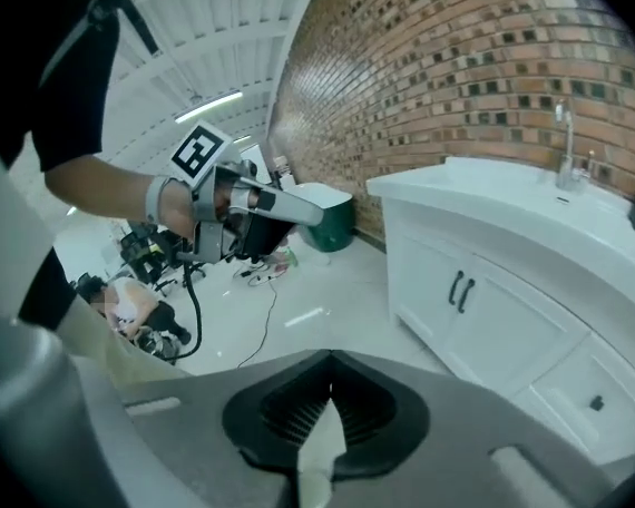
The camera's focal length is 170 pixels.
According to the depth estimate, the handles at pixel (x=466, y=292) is 33.5 cm from the camera.
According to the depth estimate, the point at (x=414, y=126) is 70.7 cm from the camera.
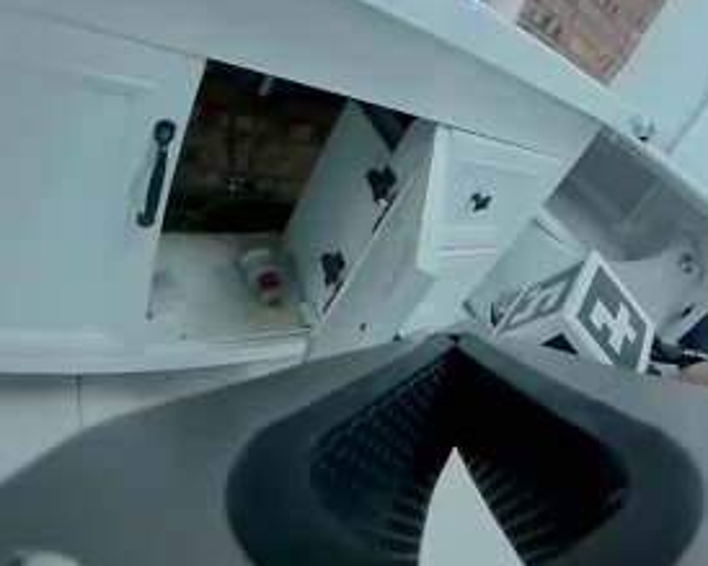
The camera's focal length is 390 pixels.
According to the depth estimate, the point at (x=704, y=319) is 89.7 cm from the camera.
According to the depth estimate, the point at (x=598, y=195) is 124.0 cm from the camera.
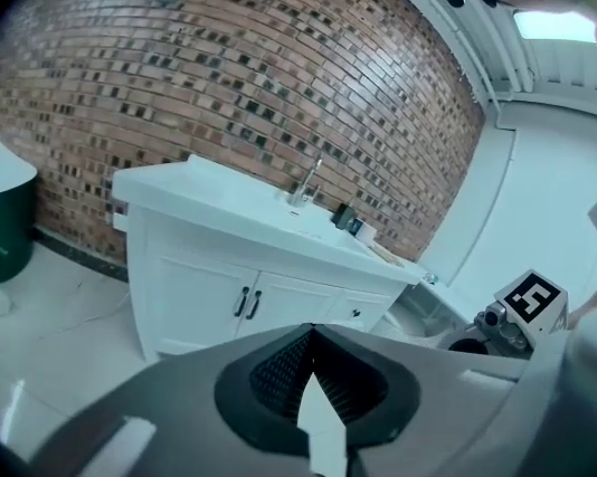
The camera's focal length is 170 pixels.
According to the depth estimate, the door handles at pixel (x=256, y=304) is 46.0 cm from the camera.
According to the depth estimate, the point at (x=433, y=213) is 121.2 cm from the camera.
